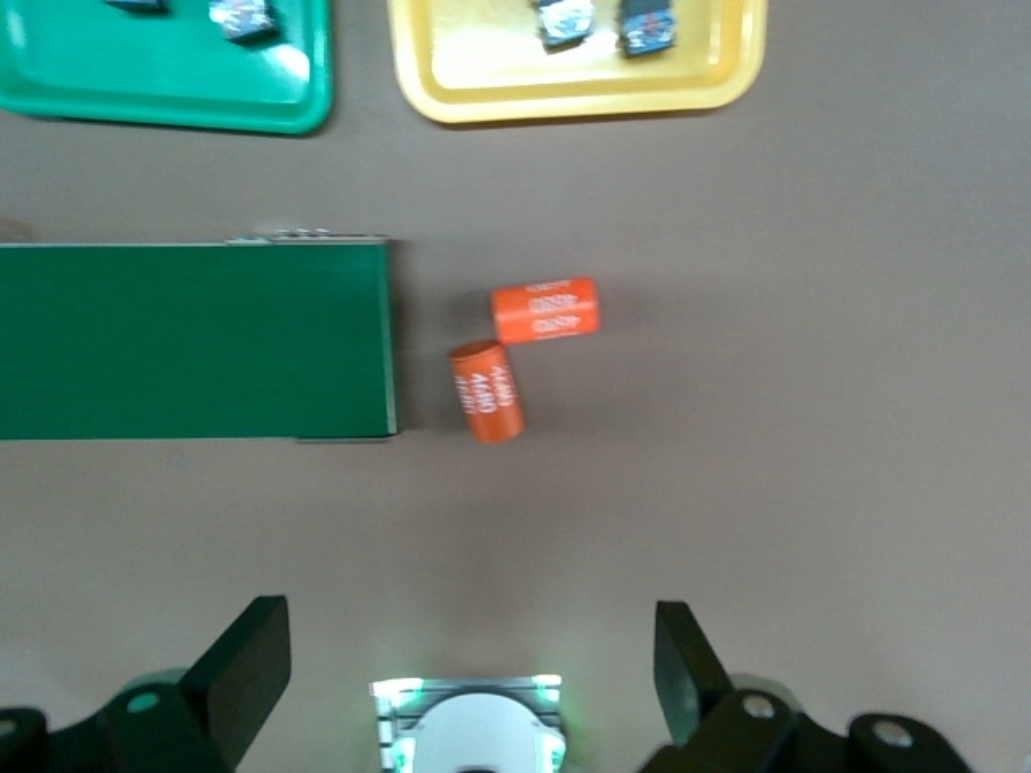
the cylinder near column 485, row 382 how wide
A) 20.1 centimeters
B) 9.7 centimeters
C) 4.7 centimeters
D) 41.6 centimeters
C

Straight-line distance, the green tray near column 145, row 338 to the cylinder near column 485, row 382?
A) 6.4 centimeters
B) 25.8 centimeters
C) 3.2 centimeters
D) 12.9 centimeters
B

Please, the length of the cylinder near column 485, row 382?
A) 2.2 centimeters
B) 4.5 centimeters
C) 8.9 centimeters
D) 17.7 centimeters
C

